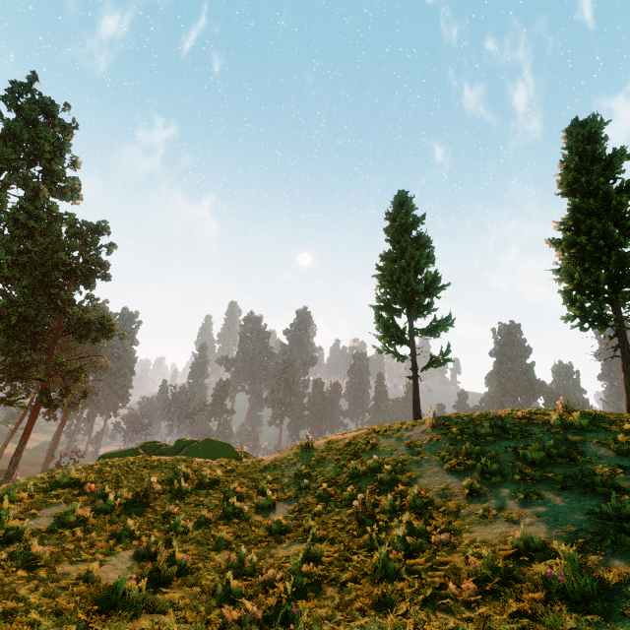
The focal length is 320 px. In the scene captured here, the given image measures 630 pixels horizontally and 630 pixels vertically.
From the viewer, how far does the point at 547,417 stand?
469 inches

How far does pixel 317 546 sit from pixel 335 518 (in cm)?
192

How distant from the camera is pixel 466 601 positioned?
4238 millimetres

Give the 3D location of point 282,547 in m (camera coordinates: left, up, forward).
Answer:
(0.79, -5.59, 7.57)

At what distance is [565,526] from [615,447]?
173 inches

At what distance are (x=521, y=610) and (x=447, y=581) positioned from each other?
1.23 metres

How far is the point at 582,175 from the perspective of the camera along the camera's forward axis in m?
16.5

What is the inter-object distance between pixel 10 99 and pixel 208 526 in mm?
47403

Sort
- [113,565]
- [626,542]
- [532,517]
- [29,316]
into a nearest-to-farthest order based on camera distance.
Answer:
[626,542]
[113,565]
[532,517]
[29,316]

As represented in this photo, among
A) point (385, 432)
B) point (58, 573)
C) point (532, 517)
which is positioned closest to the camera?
point (58, 573)

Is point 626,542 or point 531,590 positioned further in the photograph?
point 626,542

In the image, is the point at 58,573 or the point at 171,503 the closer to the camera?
the point at 58,573

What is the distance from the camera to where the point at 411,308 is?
805 inches

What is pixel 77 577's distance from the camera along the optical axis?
16.6 feet

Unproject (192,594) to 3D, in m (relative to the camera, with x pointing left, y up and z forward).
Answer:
(1.93, -4.39, 4.96)

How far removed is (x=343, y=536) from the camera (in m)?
7.52

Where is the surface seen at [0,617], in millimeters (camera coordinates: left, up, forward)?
(3561, -3427, 3566)

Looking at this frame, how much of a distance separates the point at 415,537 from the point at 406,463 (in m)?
5.17

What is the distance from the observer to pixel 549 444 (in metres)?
9.34

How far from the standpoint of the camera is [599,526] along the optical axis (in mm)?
5633

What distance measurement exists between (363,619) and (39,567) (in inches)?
208

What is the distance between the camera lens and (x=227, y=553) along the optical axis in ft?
23.5

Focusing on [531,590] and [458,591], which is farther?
[458,591]
